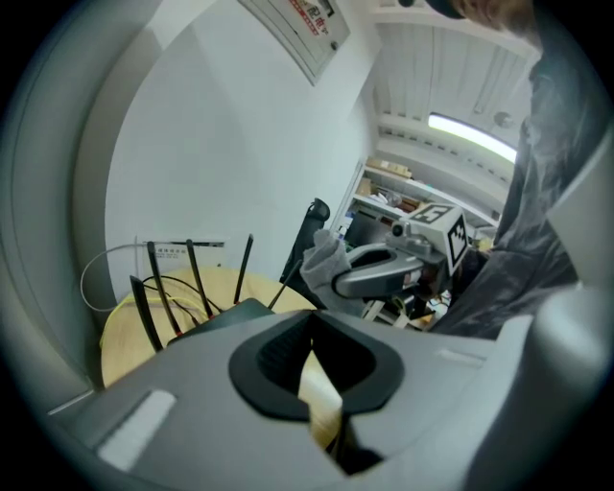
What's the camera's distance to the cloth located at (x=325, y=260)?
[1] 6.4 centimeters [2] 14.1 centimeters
2
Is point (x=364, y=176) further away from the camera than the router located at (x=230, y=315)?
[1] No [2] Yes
2
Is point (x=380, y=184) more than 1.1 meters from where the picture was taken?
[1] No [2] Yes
2
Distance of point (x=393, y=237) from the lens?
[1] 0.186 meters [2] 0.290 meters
1
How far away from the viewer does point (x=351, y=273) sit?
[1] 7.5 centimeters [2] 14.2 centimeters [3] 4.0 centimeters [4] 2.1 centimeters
2
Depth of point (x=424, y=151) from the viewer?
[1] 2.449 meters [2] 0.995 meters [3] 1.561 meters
3
